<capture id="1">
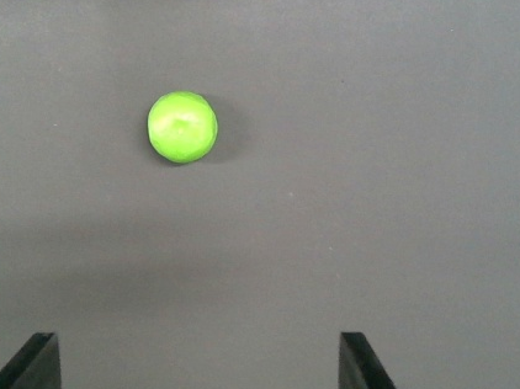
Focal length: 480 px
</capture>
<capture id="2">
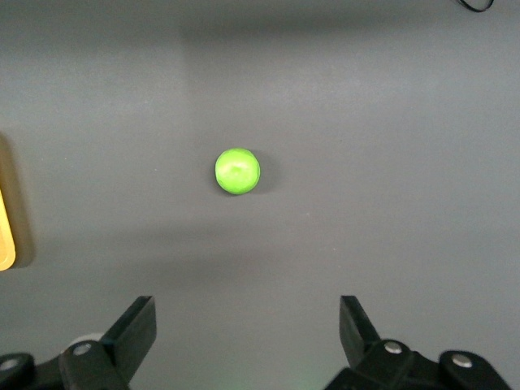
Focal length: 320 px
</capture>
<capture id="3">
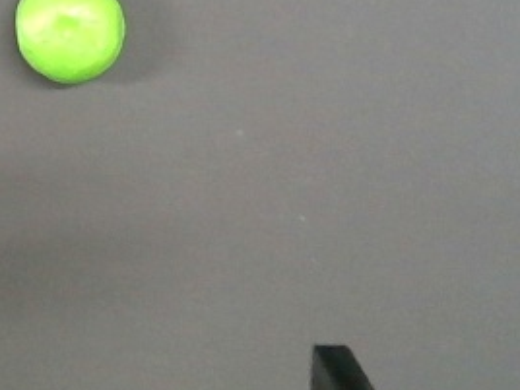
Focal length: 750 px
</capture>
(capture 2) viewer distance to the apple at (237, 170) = 50 centimetres
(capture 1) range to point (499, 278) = 64 centimetres
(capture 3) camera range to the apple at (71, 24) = 47 centimetres
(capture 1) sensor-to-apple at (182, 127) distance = 48 centimetres
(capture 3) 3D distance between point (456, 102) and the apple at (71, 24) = 31 centimetres
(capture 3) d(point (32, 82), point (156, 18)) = 11 centimetres
